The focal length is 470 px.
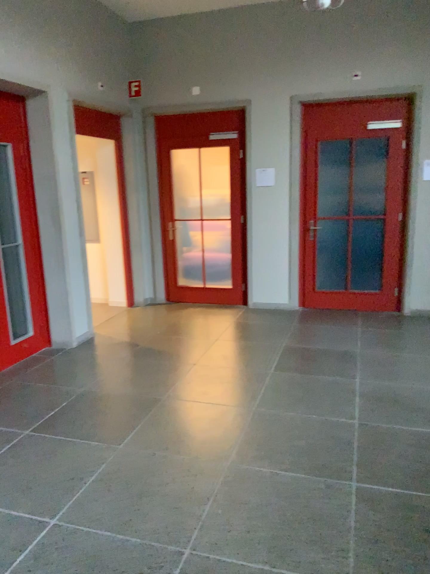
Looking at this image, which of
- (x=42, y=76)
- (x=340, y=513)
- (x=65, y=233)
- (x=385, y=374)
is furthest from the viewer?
(x=65, y=233)

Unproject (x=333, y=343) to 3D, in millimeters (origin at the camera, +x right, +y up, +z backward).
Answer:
(1151, -599, -4562)

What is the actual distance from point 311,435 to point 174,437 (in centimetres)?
85

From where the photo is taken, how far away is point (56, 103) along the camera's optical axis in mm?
4293

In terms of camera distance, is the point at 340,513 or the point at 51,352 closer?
the point at 340,513

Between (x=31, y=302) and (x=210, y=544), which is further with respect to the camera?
(x=31, y=302)

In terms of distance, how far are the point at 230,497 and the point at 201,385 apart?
1.35 m

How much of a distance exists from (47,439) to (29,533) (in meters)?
0.85

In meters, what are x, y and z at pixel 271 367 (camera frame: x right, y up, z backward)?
(0.48, -0.74, -4.02)

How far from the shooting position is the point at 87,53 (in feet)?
15.6

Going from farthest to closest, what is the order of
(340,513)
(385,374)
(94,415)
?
1. (385,374)
2. (94,415)
3. (340,513)

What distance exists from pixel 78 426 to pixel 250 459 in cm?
119

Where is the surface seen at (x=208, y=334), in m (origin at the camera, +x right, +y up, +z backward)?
(-0.06, -0.55, -4.91)

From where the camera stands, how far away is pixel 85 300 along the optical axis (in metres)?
4.87

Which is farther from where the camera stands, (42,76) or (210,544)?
(42,76)

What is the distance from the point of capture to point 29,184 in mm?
4336

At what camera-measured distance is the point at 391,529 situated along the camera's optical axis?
2.15 meters

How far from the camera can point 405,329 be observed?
4879 mm

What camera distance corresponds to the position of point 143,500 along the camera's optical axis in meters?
2.39

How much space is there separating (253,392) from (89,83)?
353cm

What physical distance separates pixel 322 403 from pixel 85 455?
1635 millimetres

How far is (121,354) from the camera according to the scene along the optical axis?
4406 millimetres

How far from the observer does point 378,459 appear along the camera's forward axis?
2.67 m
